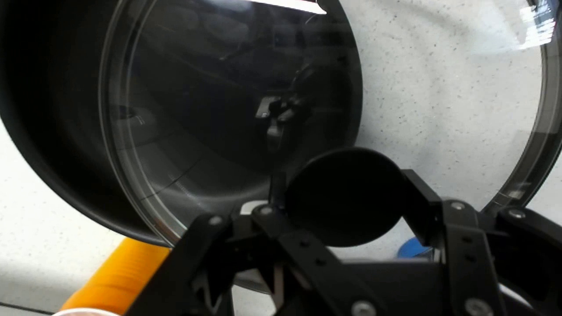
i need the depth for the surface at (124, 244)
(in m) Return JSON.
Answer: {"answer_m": 0.359}
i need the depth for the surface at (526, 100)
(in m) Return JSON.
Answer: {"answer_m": 0.309}
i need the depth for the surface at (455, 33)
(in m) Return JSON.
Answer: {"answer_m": 0.281}
